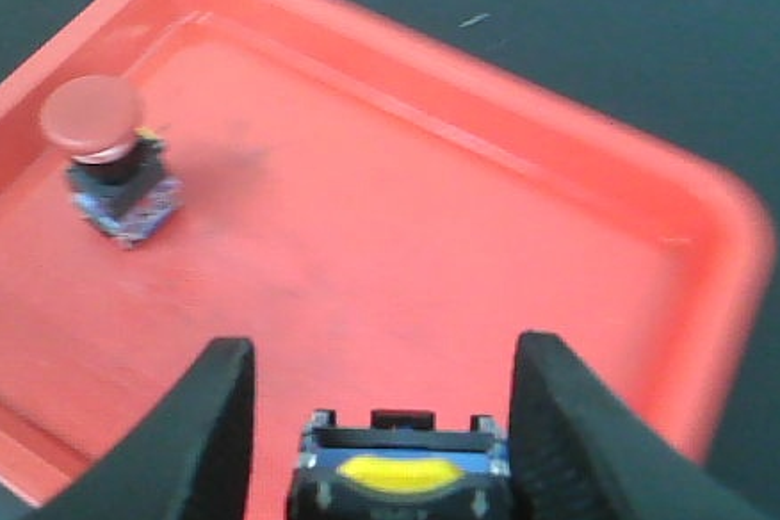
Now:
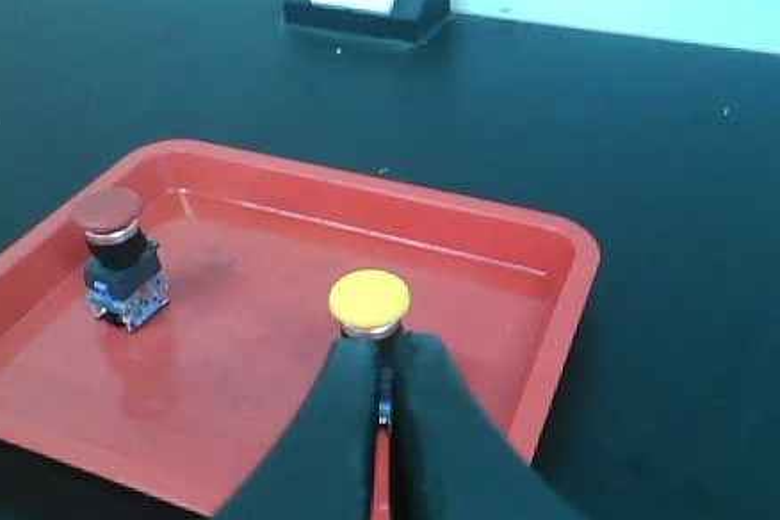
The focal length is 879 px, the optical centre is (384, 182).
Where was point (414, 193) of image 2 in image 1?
[516, 92]
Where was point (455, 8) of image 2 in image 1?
out of view
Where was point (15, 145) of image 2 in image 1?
out of view
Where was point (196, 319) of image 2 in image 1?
[213, 241]
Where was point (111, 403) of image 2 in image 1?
[98, 362]
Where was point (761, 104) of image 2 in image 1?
out of view
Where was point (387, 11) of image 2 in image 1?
out of view
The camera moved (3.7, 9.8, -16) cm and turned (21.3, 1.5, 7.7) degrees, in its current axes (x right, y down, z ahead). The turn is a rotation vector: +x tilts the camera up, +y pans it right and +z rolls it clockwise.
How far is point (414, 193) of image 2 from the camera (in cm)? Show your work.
In image 1: (516, 92)
Lens distortion: small
With the camera's turn undone = (516, 92) rotated by (-21.3, -1.5, -7.7) degrees = (505, 408)
Shift in y = 408 - 193 = 215 px
Pixels from centre = 408 - 182 = 226 px
Depth = (focal length · move down - pixels from centre · move ahead) / shift = (879 · 9.8 - 226 · (-16)) / 215 = (8614.2 - (-3616)) / 215 = 12230.2 / 215 = 56.9 cm
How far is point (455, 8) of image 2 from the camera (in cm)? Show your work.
In image 1: out of view, so can't triangulate
Depth ≈ 90.2 cm
